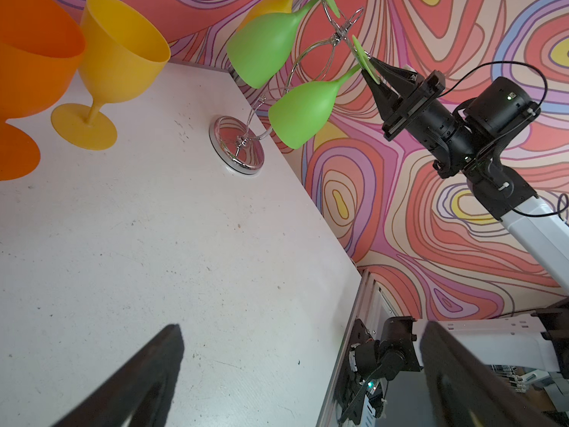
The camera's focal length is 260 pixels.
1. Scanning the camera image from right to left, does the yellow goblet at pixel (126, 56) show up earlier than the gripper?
no
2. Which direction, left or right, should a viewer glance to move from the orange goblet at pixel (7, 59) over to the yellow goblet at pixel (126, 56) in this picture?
right
